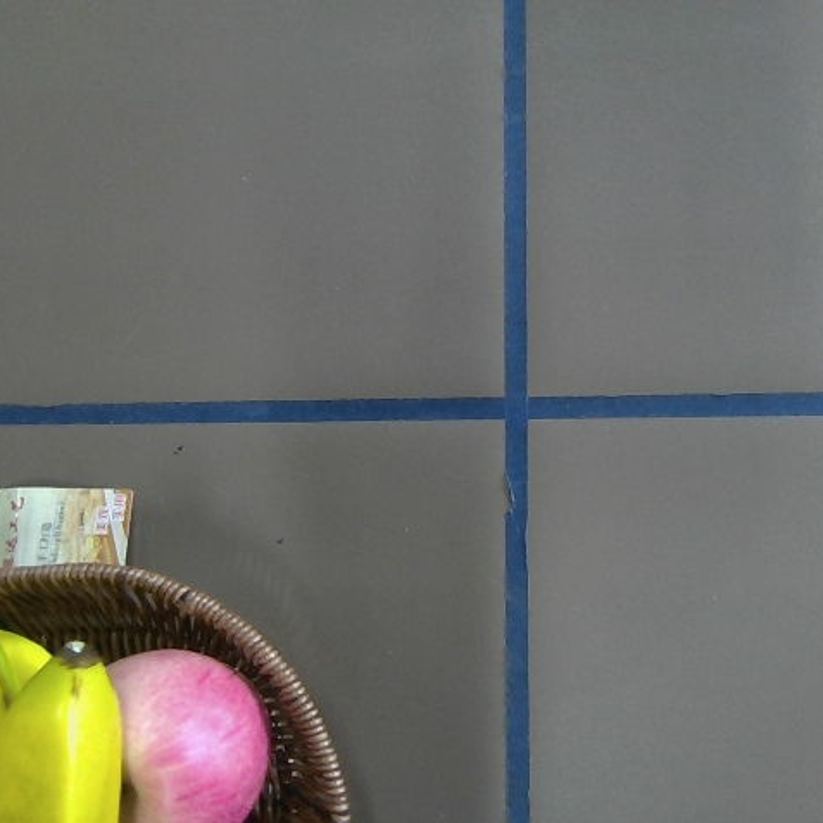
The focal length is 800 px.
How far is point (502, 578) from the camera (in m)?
0.36
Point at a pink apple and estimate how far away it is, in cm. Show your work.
Location: (187, 744)
Edge pixels: (124, 749), (268, 729)
Size in the image = √((268 − 124)² + (749 − 729)²) = 145 px
True size ≈ 5.5 cm
Distance from the camera = focal length × true size ÷ size in the image = 800 × 5.5 ÷ 145 = 30.3 cm
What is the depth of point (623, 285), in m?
0.35
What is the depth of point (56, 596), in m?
0.34
